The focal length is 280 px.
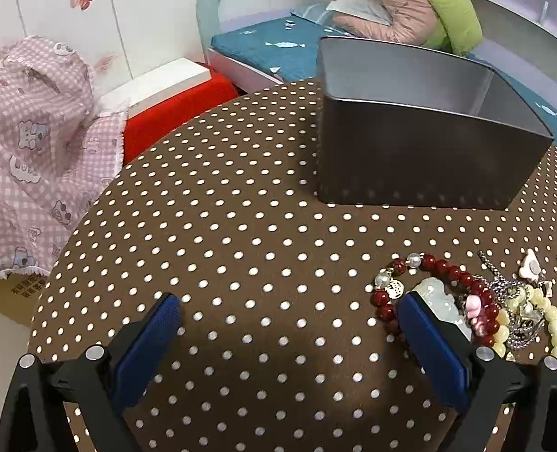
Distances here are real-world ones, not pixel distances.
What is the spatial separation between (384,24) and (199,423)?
1.35 metres

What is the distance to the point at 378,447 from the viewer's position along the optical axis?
8.4cm

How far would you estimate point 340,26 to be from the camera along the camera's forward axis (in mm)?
1064

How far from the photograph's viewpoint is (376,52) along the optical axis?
156 millimetres

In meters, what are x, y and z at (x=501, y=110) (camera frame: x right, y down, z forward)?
(0.163, -0.084, 0.139)

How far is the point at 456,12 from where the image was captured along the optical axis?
28.35 inches

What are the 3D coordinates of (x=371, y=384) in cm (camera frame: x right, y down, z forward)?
(4.0, 7.0, 10.2)

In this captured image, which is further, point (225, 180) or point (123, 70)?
point (123, 70)

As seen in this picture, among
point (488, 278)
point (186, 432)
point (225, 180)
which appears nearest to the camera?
point (186, 432)

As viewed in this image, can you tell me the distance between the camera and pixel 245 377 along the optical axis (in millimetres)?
107

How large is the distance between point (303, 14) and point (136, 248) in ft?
5.24

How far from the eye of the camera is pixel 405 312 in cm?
10.1

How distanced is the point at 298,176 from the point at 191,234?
0.07m

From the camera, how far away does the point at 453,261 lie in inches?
5.15

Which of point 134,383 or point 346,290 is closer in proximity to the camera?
point 134,383

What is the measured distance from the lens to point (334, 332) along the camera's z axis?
11.7 cm

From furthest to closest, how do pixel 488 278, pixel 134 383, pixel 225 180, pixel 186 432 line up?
pixel 225 180 → pixel 488 278 → pixel 186 432 → pixel 134 383

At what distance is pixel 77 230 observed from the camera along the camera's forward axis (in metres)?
0.16

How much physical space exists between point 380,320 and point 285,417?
0.06m

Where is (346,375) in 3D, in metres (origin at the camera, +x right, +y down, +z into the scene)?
(0.029, 0.065, 0.105)

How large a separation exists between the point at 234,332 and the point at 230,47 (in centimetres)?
122.6

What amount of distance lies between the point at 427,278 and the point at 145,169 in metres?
0.20

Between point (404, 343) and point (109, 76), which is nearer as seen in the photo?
point (404, 343)
